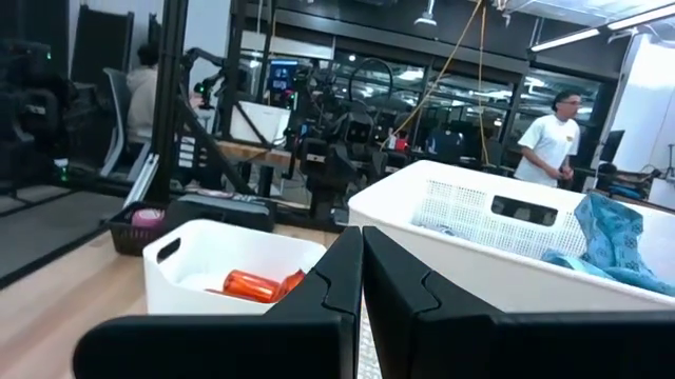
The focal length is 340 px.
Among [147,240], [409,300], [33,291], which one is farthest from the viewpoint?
[147,240]

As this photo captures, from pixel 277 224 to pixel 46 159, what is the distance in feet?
1.738

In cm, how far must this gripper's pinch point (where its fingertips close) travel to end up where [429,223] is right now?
40.7

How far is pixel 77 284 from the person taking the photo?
1.433 feet

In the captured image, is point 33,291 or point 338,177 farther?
point 338,177

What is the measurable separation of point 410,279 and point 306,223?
0.718 metres

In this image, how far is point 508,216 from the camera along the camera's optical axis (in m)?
0.468

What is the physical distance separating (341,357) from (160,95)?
798mm

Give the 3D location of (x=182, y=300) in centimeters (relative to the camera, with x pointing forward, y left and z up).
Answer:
(36.9, 16.6, -11.9)

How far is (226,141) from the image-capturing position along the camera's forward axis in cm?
193.3

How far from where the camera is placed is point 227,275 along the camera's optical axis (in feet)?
1.453

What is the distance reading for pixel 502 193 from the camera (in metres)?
0.472

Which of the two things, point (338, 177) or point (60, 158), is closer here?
point (338, 177)

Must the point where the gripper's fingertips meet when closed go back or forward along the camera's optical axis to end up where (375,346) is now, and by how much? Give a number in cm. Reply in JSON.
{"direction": "back", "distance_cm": 2.1}

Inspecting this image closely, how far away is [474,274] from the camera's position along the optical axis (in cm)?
16.5

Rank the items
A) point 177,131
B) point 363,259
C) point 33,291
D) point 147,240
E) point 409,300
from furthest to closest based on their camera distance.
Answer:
point 177,131, point 147,240, point 33,291, point 363,259, point 409,300

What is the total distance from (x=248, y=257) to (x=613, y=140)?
415.7 cm

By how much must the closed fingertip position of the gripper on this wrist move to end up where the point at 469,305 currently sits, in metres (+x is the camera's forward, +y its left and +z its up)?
(-0.049, -0.013, -0.002)

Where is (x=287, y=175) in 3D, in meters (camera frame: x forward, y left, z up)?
(1.795, 0.257, 0.080)

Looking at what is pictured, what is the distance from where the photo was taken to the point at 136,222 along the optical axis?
0.521 metres

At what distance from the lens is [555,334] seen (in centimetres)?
3.6

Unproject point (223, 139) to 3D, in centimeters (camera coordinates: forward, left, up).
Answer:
(193.6, 64.1, 28.8)

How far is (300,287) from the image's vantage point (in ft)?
0.222

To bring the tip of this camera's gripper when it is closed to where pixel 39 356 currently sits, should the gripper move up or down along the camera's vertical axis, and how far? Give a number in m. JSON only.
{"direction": "down", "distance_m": 0.141}

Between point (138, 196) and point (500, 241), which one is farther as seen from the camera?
point (138, 196)

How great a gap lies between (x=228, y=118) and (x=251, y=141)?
0.591 ft

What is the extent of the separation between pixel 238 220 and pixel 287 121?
1439 mm
